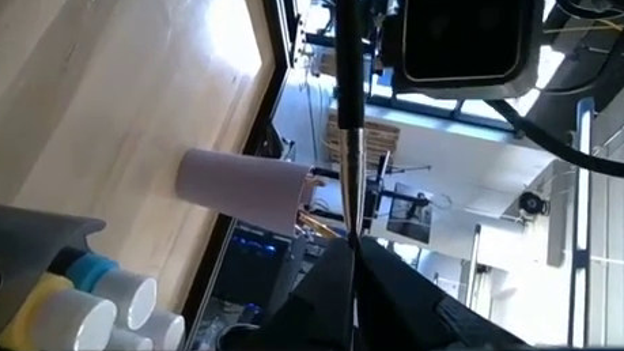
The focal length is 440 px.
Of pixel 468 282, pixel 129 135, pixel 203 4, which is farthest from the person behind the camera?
pixel 468 282

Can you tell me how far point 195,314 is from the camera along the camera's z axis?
1.785 ft

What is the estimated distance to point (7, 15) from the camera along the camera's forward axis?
0.735 ft

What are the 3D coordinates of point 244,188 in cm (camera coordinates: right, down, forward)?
(-6.6, 1.3, 43.4)

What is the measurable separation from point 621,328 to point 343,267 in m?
4.093

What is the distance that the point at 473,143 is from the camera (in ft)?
15.050

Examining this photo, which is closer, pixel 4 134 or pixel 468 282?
pixel 4 134

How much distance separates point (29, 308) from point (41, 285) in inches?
0.43

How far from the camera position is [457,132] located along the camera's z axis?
4.590 m

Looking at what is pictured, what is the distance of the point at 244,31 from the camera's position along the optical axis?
1.732 feet

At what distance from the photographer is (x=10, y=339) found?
0.571 ft

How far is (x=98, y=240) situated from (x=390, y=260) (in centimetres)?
31.4

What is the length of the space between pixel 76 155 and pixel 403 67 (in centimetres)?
23.4

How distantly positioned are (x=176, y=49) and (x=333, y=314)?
0.371 m

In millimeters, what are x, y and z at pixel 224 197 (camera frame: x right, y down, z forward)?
(-86, 22, 440)

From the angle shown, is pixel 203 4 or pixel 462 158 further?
pixel 462 158

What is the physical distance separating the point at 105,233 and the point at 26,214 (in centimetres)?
14.5

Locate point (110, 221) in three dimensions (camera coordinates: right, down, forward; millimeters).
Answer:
(-161, 36, 353)

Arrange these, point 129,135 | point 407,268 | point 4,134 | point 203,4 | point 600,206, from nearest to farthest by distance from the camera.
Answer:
1. point 407,268
2. point 4,134
3. point 129,135
4. point 203,4
5. point 600,206

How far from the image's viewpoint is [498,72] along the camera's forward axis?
15.8 cm

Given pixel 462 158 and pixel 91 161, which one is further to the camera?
pixel 462 158

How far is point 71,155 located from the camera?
0.292 metres

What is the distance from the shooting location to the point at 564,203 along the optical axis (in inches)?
167.48
